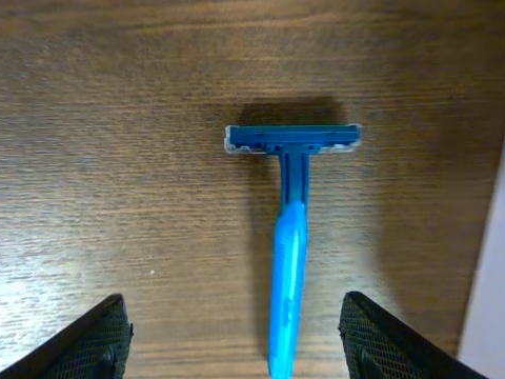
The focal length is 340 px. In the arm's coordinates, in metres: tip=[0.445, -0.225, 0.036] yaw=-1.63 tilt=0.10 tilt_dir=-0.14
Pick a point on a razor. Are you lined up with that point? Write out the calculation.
Razor: at (289, 253)
Spot straight below the gripper: (235, 240)
Offset right in the image ≈ 0.019 m
Offset up in the image ≈ 0.005 m (measured in the arm's xy plane; from this camera angle, the point appears below the landing spot)
Image right, in the arm's axes = (cos(yaw), sin(yaw)) = (cos(-1.63), sin(-1.63)) = (-0.059, -0.998)
Image up, in the arm's axes = (-sin(yaw), cos(yaw)) = (0.998, -0.059)
Move = offset right × image right + offset up × image up = 0.019 × (-0.059, -0.998) + 0.005 × (0.998, -0.059) = (0.004, -0.019) m
Target = tip + move = (0.445, -0.225) + (0.004, -0.019) = (0.449, -0.244) m
Length of the move = √(0.004² + (-0.019)²) = 0.019 m
Lined up (within 0.02 m)? 0.019 < 0.02, so yes
